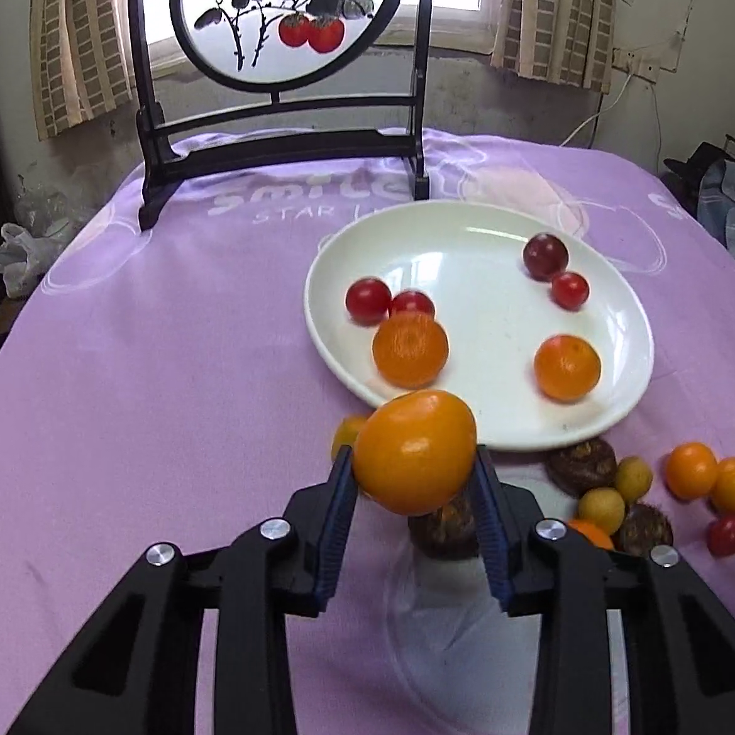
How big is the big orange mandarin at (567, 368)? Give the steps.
Actual span ~ 4.1 cm
Endpoints: (567, 334), (567, 402)
Span in pixels = 402 - 334 = 68 px
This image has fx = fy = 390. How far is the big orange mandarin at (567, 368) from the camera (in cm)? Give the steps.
Distance = focal length * actual span / span in pixels = 390 * 4.1 / 68 = 23.5 cm
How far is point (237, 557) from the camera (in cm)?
6.8
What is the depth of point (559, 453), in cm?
20.2
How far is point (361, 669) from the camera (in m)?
0.139
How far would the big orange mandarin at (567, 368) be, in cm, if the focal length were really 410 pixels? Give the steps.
Distance = focal length * actual span / span in pixels = 410 * 4.1 / 68 = 24.7 cm
